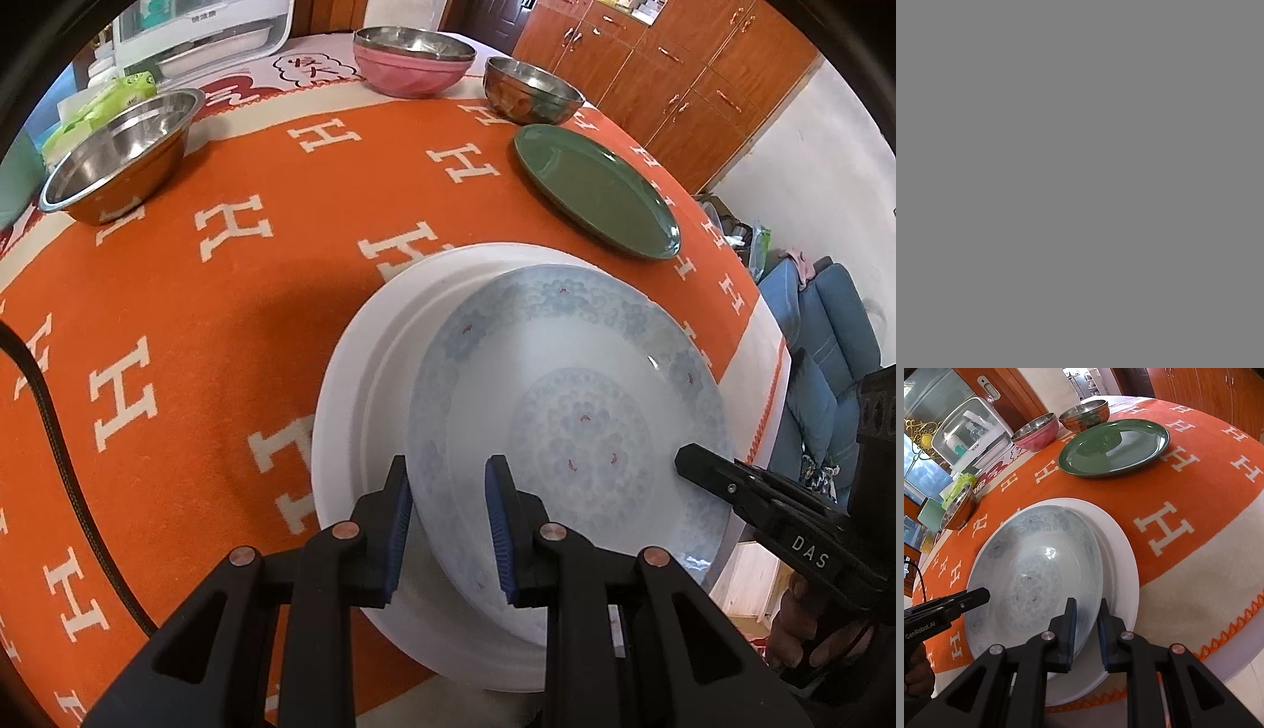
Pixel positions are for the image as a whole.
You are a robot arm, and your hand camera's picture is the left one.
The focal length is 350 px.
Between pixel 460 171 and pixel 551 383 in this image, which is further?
pixel 460 171

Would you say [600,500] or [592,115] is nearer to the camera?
[600,500]

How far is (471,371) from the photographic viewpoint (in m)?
0.140

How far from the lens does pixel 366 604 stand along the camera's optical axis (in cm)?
6.4

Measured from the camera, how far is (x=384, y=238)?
0.180 m

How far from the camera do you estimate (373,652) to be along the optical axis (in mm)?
107

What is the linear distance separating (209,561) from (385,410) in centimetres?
10.1

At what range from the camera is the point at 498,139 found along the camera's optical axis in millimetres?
258

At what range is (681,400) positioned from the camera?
0.155 m

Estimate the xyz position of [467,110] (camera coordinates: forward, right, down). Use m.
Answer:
(0.269, 0.021, -0.270)

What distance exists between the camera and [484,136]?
0.253 metres

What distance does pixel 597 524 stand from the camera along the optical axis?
0.447 ft

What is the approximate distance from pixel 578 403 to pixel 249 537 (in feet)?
0.510

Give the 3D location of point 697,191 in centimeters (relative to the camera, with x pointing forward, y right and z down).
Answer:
(112.8, 120.1, -89.7)

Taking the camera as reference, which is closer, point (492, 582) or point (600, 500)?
point (492, 582)

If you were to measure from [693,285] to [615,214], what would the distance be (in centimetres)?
10.4

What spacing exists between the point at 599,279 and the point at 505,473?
10.7 cm
